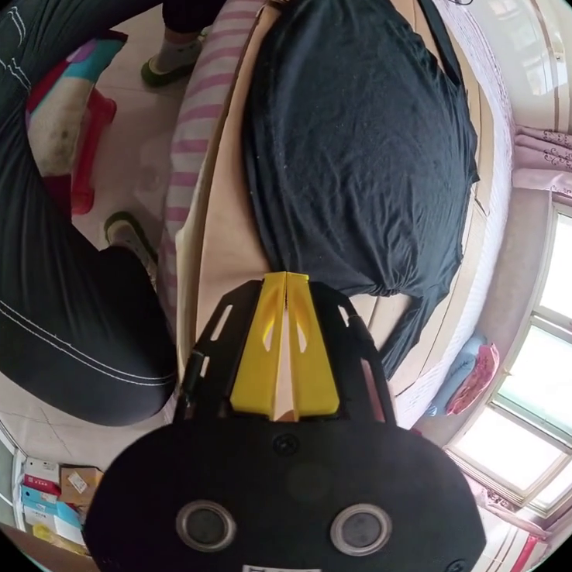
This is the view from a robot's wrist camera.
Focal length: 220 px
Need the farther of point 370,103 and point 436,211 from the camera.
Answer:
My answer is point 436,211.
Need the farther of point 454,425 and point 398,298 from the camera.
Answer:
My answer is point 454,425.
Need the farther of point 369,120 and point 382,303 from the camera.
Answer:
My answer is point 382,303.
